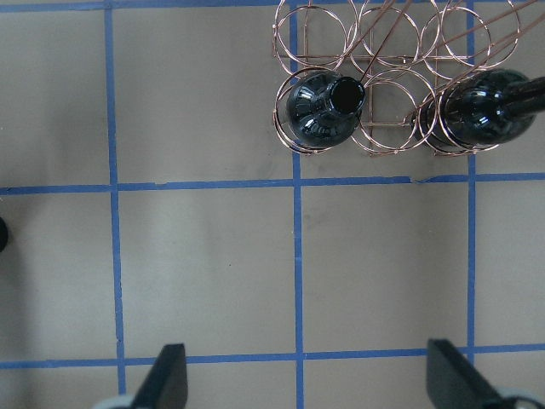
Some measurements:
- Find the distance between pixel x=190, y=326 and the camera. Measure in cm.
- Roughly 54.0 cm
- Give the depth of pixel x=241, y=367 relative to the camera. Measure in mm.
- Roughly 544 mm
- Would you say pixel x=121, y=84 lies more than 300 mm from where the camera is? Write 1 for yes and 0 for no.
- 1
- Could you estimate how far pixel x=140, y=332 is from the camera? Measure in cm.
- Roughly 53.9 cm
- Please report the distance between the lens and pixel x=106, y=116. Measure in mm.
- Roughly 523 mm
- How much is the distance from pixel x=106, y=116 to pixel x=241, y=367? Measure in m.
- Roughly 0.384 m
